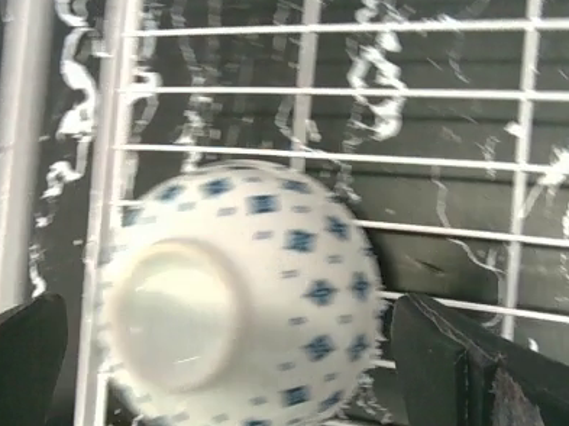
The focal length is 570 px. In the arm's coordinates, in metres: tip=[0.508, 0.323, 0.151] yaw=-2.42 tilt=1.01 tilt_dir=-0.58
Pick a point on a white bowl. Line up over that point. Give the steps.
White bowl: pixel (241, 315)
Spot straight below the gripper: (276, 300)
Gap right in the picture ≈ -0.009 m
Gap up in the picture ≈ -0.004 m
Picture right, in the arm's axes = (cos(yaw), sin(yaw)) = (cos(-2.42), sin(-2.42)) = (-0.751, -0.661)
Picture up, in the arm's axes = (-sin(yaw), cos(yaw)) = (0.661, -0.751)
Move = gap right × picture right + gap up × picture up = -0.009 × (-0.751, -0.661) + (-0.004) × (0.661, -0.751) = (0.004, 0.009) m
Goal = tip + move = (0.508, 0.323) + (0.004, 0.009) = (0.512, 0.332) m
Length of the move = √(0.004² + 0.009²) = 0.010 m
Lined up before the move (within 0.02 m)? 0.010 < 0.02, so yes
